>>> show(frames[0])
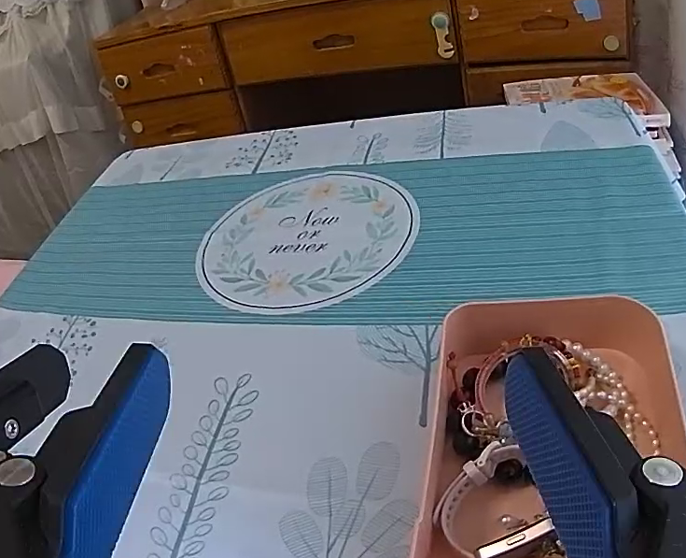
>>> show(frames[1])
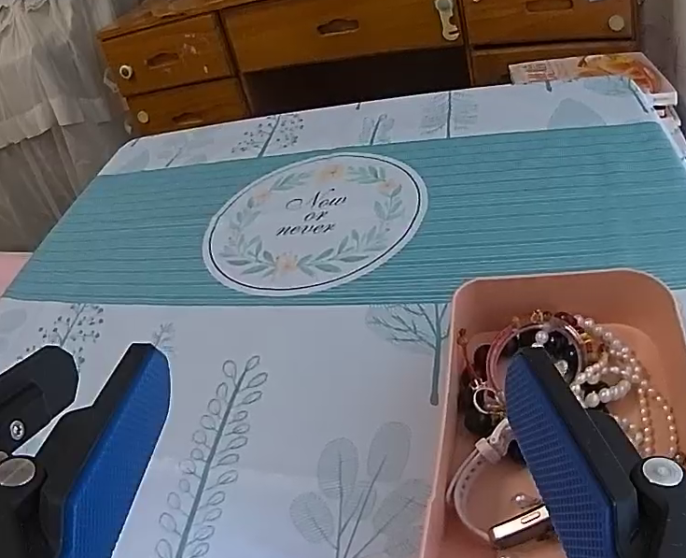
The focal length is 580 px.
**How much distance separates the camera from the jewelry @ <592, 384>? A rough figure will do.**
282 mm

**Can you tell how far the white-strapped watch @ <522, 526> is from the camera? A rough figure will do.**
233 mm

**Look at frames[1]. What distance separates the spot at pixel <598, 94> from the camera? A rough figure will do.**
549 mm

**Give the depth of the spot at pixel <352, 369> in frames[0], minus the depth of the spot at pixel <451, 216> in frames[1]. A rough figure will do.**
-80 mm

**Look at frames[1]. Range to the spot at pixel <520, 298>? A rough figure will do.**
329 mm

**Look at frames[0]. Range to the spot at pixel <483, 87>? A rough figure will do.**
1045 mm

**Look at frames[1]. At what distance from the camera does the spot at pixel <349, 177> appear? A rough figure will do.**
539 mm

